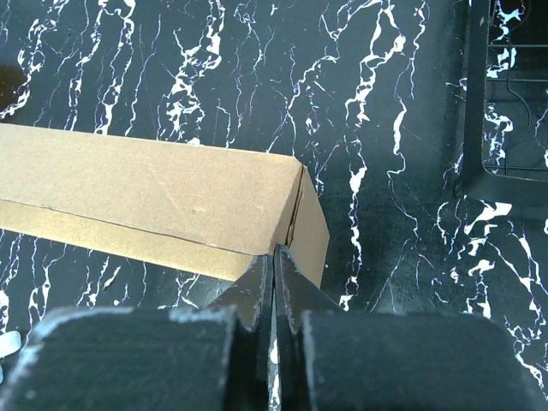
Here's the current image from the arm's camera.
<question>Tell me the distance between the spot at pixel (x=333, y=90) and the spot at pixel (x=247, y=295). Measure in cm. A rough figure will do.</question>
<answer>32 centimeters.</answer>
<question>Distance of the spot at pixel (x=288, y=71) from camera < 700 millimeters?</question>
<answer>Yes.</answer>
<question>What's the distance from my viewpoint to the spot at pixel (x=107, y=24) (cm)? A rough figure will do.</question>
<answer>47 centimeters.</answer>
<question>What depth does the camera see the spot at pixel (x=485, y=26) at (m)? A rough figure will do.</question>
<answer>0.28 meters.</answer>
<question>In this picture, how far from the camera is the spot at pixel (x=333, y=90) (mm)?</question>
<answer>366 millimeters.</answer>
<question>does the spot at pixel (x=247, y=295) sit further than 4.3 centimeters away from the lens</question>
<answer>Yes.</answer>
